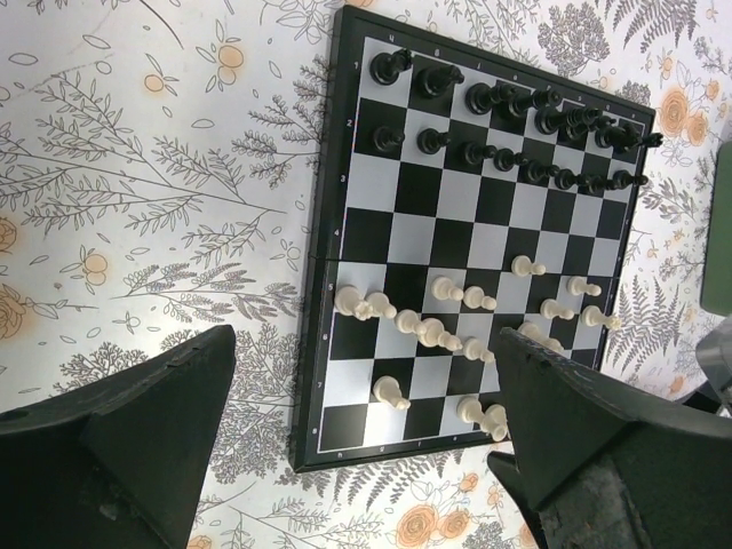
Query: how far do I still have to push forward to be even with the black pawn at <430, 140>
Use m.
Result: 0.163 metres.
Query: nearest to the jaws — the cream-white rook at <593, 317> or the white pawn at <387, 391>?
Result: The white pawn.
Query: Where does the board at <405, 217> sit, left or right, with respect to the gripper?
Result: Right.
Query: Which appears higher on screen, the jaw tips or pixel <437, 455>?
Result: The jaw tips.
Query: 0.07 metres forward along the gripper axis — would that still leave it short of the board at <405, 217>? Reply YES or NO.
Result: YES.
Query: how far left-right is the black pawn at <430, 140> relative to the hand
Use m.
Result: Right: 0.040 metres.
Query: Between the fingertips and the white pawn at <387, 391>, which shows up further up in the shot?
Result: The fingertips.
